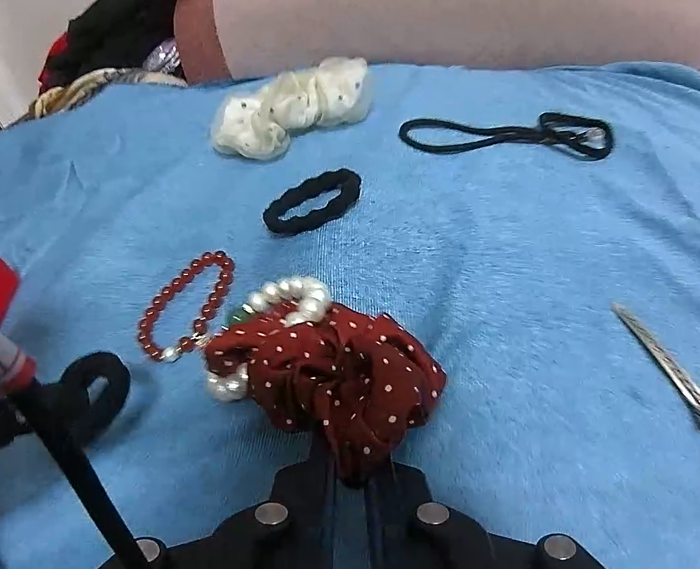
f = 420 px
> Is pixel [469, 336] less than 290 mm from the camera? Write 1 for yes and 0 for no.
1
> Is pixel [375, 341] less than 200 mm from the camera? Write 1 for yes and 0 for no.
1
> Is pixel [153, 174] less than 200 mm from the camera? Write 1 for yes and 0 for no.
0
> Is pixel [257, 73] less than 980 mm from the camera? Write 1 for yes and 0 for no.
1
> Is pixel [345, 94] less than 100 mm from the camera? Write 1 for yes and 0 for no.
0
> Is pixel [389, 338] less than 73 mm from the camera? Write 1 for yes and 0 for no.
0
